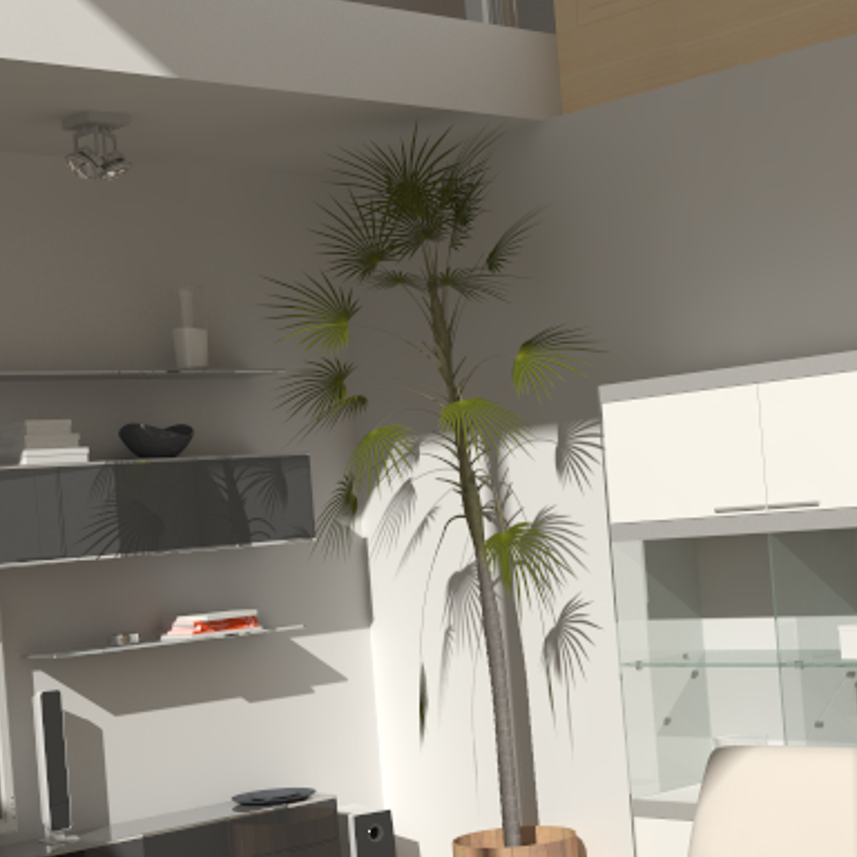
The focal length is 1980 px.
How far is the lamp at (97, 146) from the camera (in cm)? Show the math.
Edges: (97, 112), (97, 179)
Actual size: about 20.5 cm
Apparent size = 179 - 112 = 67 px
Depth = focal length * actual size / apparent size = 1980 * 20.5 / 67 = 605.8 cm
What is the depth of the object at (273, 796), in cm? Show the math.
Edges: (232, 801), (314, 793)
Actual size: about 28.7 cm
Apparent size = sqrt((314 - 232)^2 + (801 - 793)^2) = 82 px
Depth = focal length * actual size / apparent size = 1980 * 28.7 / 82 = 693.0 cm
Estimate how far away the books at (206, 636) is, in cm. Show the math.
Edges: (160, 639), (265, 631)
Actual size: about 36.3 cm
Apparent size = sqrt((265 - 160)^2 + (639 - 631)^2) = 105 px
Depth = focal length * actual size / apparent size = 1980 * 36.3 / 105 = 684.5 cm
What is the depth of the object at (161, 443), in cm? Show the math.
Edges: (119, 435), (193, 437)
Actual size: about 24.8 cm
Apparent size = sqrt((193 - 119)^2 + (437 - 435)^2) = 74 px
Depth = focal length * actual size / apparent size = 1980 * 24.8 / 74 = 663.6 cm
